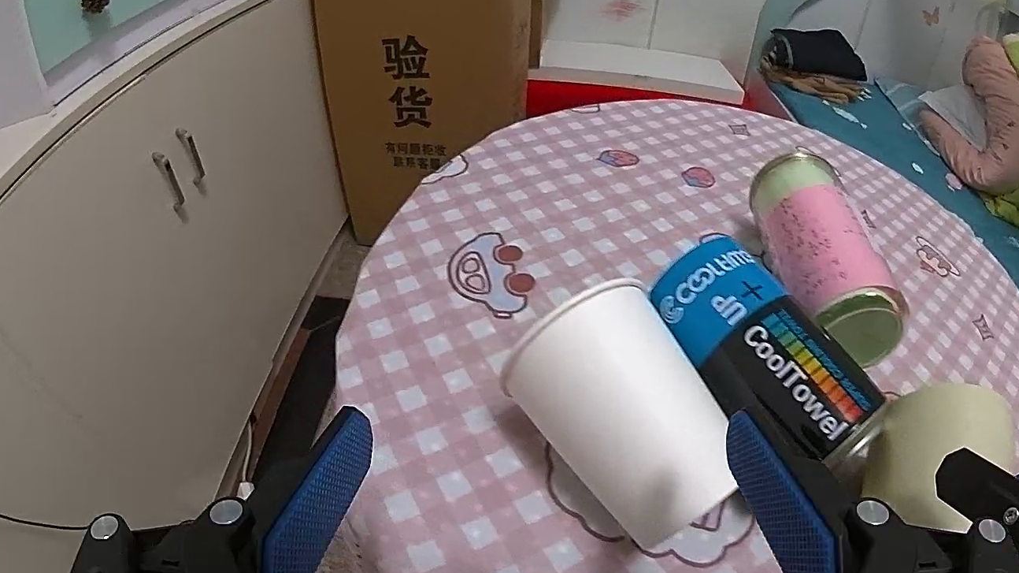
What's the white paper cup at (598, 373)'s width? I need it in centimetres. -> 5.8 cm
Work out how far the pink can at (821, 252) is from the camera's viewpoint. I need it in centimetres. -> 22.2 cm
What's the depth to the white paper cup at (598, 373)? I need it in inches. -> 6.4 in
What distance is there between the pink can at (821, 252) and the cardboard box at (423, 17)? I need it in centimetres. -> 90.4 cm
